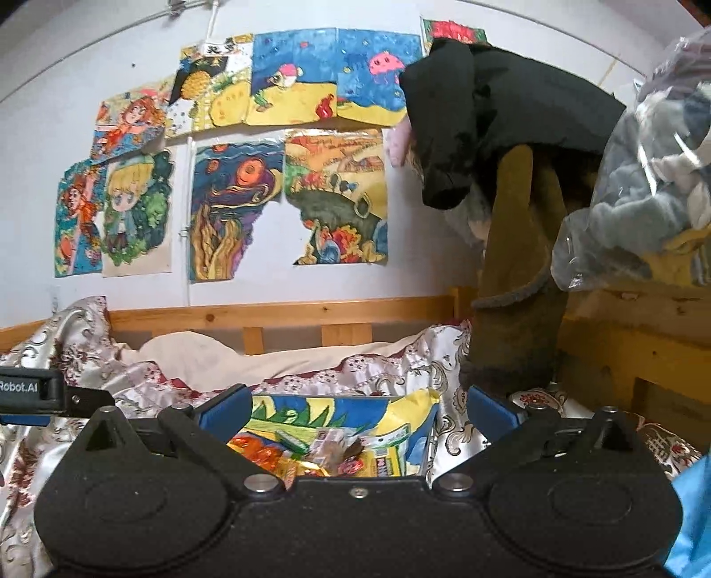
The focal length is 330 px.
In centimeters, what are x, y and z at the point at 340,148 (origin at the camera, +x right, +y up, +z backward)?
(-5.1, 41.8, -81.0)

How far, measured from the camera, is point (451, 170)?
0.45 meters

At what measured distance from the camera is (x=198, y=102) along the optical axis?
29.21 inches

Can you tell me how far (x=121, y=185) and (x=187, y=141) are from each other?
0.819ft

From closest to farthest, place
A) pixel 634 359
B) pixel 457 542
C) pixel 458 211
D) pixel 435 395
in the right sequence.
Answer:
pixel 457 542, pixel 634 359, pixel 435 395, pixel 458 211

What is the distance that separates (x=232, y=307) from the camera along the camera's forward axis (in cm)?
76.6

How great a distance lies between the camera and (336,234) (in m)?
0.83

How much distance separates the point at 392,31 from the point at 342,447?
1.12m

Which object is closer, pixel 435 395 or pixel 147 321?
pixel 435 395

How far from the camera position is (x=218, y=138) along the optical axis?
775mm

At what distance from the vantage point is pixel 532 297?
1.243 ft

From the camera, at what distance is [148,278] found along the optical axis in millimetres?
794

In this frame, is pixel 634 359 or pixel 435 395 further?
pixel 435 395

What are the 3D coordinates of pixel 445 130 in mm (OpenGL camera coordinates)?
(129, 266, -440)

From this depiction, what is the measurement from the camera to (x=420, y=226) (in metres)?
0.84

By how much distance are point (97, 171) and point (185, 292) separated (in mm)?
538

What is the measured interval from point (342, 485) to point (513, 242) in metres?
0.41

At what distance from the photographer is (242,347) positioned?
2.535 ft

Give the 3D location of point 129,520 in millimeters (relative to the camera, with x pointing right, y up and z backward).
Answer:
(-38, -35, -36)

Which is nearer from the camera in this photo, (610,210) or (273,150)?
(610,210)

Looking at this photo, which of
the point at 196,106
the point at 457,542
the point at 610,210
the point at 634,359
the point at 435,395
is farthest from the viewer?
the point at 196,106

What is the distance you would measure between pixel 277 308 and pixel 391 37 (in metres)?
0.90

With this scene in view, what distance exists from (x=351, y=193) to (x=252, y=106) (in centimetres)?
38.4
